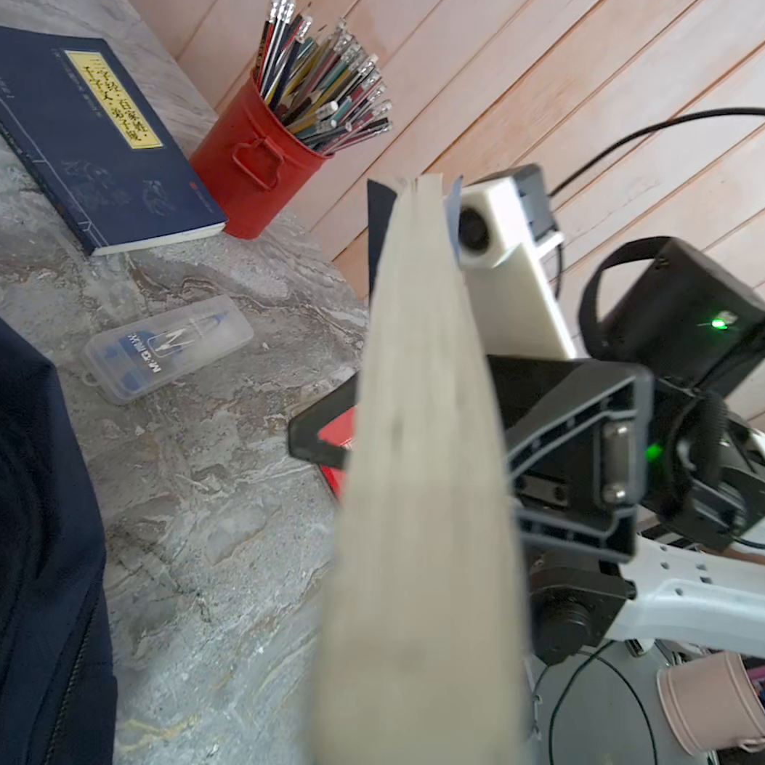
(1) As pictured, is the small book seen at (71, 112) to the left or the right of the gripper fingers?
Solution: left
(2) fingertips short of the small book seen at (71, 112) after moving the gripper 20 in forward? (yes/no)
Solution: no
